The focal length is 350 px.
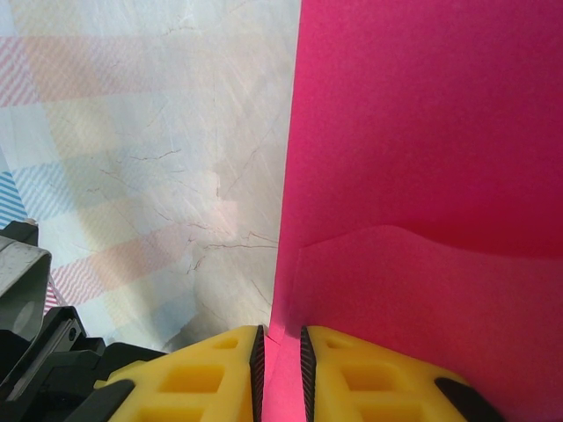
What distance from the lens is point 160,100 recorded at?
0.109m

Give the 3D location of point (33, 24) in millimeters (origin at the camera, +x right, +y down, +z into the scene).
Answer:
(-124, -96, 175)

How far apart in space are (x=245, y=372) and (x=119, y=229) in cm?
14.8

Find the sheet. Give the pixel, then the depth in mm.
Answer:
[422,176], 55 mm

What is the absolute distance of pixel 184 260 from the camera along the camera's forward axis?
0.450 feet

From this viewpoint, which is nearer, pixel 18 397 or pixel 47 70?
pixel 18 397

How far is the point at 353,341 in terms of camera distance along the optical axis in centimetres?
7.7

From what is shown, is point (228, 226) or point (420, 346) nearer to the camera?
point (420, 346)

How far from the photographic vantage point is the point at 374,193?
63mm

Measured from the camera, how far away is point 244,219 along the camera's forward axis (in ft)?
0.319

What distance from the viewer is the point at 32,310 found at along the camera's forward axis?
4.42 inches

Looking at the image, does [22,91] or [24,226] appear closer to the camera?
[24,226]

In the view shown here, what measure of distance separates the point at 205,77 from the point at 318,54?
0.038 meters

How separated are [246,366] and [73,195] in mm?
222

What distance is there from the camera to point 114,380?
0.209ft

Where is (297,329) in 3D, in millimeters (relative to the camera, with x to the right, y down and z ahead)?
(6, 32, 94)

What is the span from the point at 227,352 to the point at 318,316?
2.4cm

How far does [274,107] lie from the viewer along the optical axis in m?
0.075
